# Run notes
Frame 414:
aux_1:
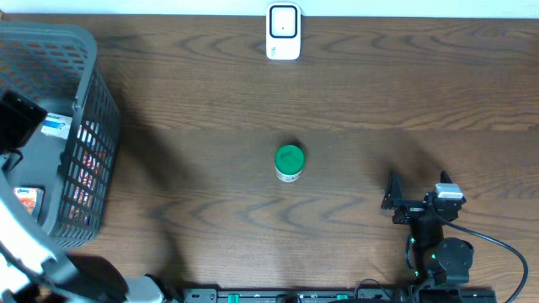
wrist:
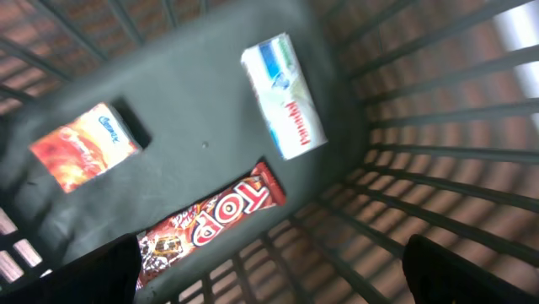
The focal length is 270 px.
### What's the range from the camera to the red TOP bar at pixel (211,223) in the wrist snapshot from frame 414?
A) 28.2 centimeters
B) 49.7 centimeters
A

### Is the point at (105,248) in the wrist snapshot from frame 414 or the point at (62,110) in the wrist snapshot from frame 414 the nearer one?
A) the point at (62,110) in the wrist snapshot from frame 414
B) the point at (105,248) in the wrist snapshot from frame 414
B

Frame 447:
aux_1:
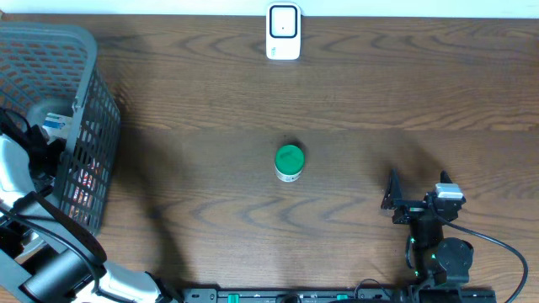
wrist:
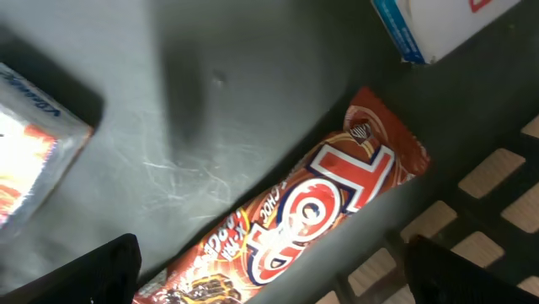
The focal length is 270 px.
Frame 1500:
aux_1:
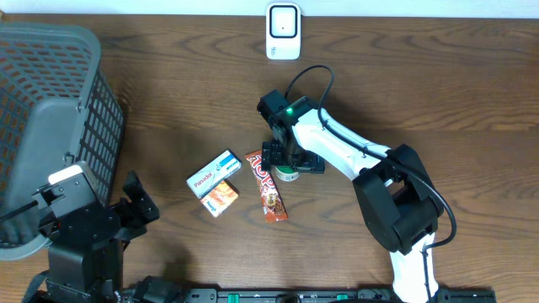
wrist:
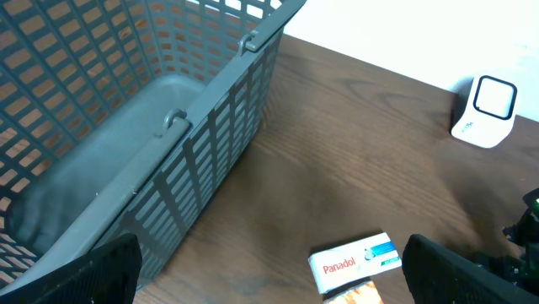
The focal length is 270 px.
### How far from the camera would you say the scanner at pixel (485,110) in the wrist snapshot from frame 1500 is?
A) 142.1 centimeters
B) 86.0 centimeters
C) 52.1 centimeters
C

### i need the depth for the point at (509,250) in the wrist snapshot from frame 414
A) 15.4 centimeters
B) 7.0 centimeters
A

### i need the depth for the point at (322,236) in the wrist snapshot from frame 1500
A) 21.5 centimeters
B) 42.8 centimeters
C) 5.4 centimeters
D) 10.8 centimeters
B

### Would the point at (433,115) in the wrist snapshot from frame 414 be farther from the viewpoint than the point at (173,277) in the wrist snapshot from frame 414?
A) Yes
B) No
B

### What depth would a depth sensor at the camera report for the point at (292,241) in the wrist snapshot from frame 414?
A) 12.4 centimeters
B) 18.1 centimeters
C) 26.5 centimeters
C

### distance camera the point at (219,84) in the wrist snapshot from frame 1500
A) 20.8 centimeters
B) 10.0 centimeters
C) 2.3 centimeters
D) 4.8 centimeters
A

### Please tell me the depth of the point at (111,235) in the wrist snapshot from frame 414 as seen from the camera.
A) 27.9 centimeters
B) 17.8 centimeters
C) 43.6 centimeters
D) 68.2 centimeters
A

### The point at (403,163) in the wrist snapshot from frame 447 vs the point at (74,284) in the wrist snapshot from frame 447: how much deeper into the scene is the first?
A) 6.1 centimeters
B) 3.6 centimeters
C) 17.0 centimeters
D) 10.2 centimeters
A

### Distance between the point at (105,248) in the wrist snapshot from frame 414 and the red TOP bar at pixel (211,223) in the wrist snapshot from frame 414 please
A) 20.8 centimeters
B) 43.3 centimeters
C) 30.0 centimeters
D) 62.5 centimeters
A

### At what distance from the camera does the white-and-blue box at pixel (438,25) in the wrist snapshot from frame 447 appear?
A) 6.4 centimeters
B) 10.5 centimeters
B

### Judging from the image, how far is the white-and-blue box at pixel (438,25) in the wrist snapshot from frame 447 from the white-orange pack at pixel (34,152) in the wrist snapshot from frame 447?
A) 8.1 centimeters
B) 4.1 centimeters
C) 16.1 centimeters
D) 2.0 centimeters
C

